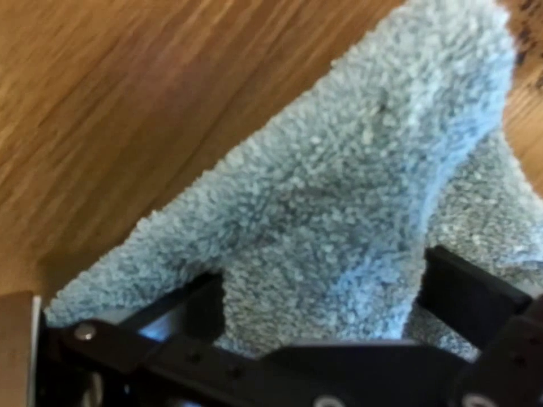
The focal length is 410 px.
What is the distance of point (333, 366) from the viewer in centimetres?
8.6

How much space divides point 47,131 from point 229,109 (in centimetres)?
5.0

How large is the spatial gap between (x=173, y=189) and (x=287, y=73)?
0.049 meters

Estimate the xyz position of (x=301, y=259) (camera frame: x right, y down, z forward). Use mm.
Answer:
(9, 17, 127)

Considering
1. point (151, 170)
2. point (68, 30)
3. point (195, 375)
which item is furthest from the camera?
point (151, 170)

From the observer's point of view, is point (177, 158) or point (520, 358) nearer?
point (520, 358)

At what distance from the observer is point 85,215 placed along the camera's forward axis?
0.119 metres

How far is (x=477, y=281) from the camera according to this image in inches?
4.71

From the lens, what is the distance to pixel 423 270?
13.7 centimetres

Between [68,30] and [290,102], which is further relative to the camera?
[290,102]

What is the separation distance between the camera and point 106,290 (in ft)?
0.366

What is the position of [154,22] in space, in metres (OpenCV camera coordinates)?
(-0.030, -0.047, 0.105)

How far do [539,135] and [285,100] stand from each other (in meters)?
0.103

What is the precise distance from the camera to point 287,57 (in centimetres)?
12.1

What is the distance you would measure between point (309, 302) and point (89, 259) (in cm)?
7.0

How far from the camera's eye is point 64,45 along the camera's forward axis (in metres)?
0.100

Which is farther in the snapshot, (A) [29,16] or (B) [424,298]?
(B) [424,298]

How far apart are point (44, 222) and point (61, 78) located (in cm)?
4.1

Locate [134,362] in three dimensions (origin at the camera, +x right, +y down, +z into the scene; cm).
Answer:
(-2.8, 3.3, 8.3)

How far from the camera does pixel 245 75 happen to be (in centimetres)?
11.8

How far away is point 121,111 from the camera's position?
0.111m

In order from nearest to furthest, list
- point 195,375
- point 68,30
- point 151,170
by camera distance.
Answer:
point 195,375 < point 68,30 < point 151,170
